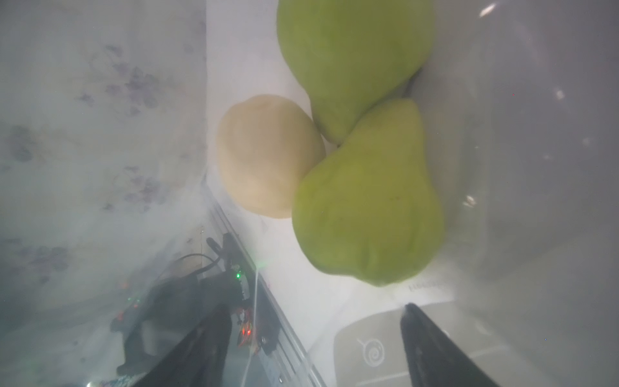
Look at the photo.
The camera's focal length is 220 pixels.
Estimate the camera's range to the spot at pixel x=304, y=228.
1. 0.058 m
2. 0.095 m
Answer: 2
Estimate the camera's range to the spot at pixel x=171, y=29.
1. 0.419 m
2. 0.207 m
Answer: 1
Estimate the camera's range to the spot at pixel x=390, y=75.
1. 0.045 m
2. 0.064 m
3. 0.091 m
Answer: 3
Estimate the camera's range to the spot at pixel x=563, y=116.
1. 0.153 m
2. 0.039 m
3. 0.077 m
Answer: 3
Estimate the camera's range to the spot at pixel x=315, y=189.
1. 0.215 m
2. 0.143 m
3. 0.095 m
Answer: 3
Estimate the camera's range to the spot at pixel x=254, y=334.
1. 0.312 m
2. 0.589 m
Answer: 1
